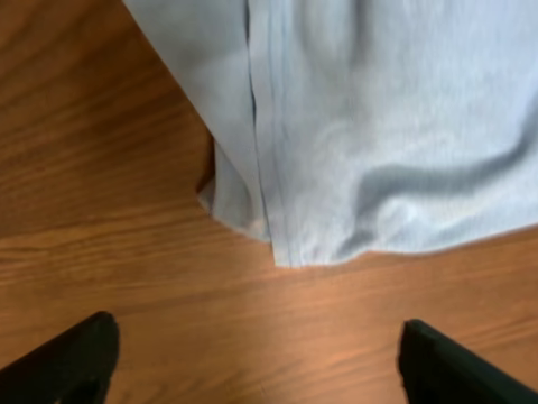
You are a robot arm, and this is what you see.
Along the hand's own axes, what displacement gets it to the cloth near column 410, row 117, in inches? Go 3.0 inches to the right, 1.2 inches up and 4.5 inches forward.
